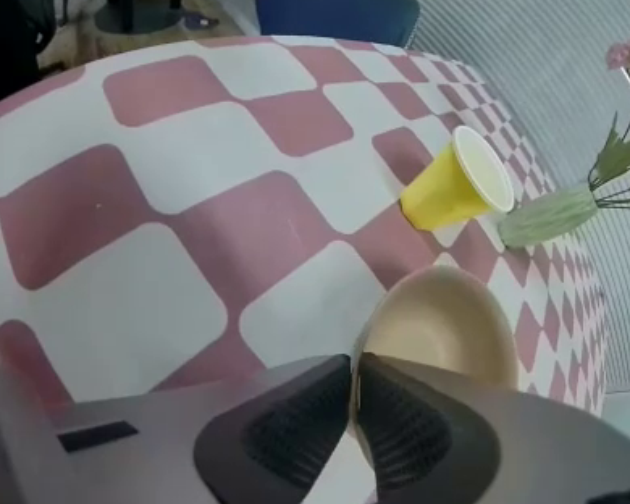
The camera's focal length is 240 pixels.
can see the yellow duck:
nope
pixel of the bowl:
<443, 315>
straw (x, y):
not visible
